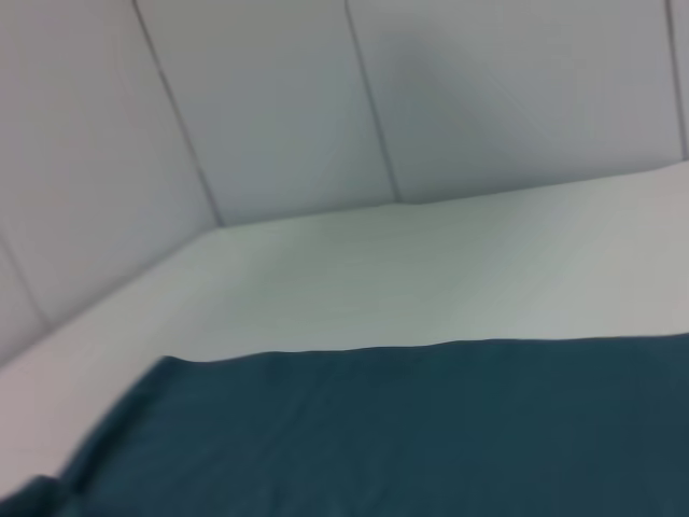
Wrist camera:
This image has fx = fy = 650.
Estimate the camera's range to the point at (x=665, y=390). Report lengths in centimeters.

That's 42.1 cm.

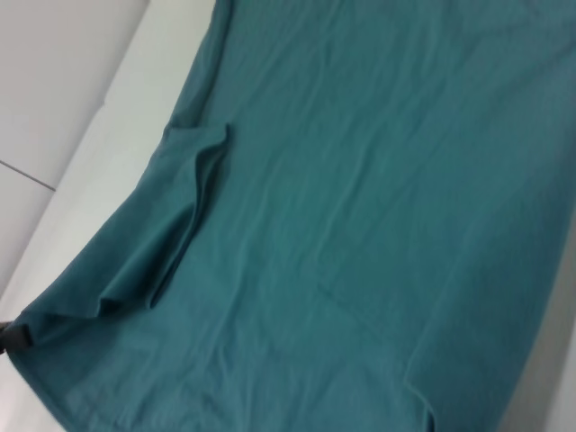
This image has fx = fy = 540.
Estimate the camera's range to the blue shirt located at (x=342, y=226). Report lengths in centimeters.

That's 34.6 cm.

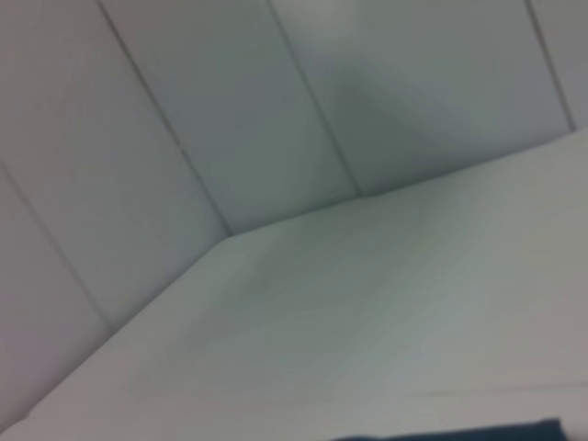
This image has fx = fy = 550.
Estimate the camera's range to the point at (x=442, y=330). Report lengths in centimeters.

That's 54.0 cm.

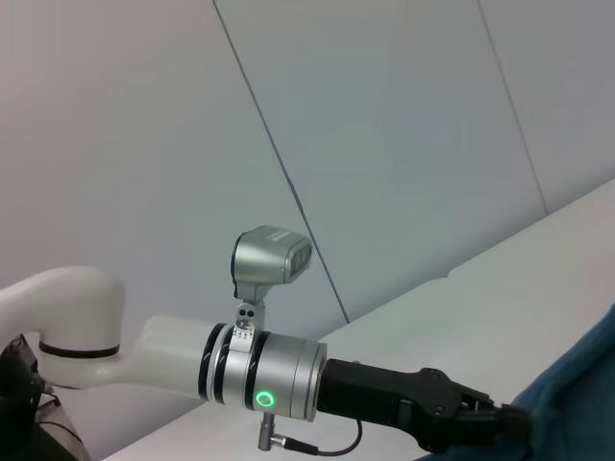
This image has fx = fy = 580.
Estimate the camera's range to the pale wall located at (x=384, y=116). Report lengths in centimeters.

That's 83.6 cm.

